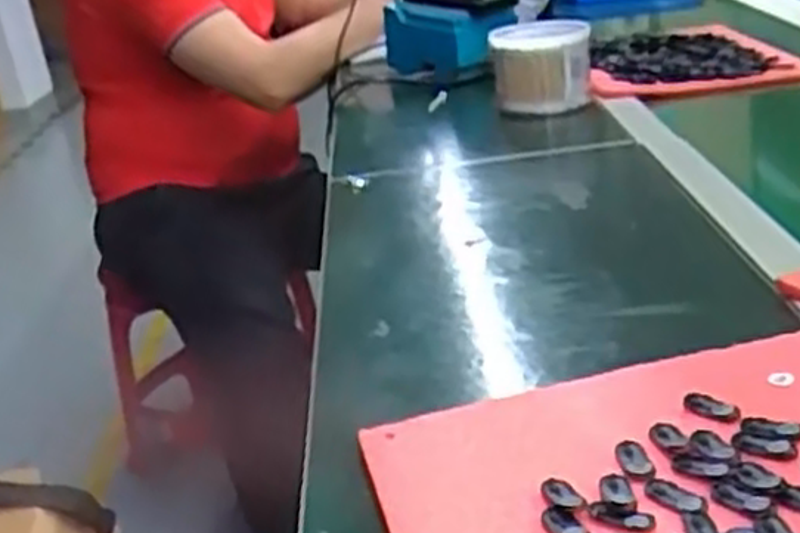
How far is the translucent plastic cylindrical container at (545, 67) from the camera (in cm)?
115.9
